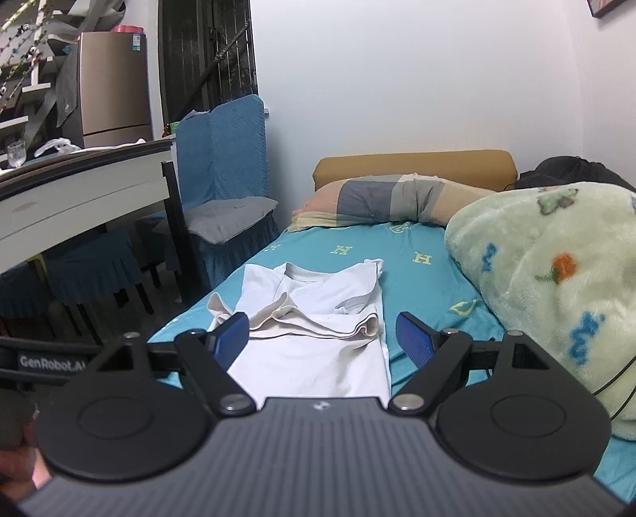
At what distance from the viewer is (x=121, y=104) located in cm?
144.4

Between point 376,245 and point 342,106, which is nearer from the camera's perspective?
point 376,245

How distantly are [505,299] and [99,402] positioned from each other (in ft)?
1.528

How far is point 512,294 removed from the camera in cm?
36.3

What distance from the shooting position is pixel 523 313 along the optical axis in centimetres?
33.4

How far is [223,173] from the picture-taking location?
1.338m

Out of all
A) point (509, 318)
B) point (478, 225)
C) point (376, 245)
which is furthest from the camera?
point (376, 245)

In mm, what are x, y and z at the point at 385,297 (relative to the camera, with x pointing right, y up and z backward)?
(109, -86, -504)

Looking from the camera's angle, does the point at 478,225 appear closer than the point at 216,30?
Yes

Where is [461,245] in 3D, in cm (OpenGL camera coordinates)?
(25.7, 0.5, -50.8)

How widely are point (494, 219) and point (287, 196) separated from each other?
3.773ft

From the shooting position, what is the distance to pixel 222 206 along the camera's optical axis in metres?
1.218

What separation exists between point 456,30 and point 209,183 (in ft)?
4.556

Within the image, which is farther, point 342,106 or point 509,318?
point 342,106

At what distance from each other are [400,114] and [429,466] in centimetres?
126.9

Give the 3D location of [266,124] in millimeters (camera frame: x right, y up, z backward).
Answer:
(-284, 621, -1374)

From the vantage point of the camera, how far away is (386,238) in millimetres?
760

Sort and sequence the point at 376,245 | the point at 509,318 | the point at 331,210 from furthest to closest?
1. the point at 331,210
2. the point at 376,245
3. the point at 509,318

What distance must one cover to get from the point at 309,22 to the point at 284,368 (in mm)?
1432

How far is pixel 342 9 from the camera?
39.98 inches

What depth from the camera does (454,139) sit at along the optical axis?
1.065 meters

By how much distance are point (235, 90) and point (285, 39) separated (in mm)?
446

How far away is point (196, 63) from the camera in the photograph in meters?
1.490
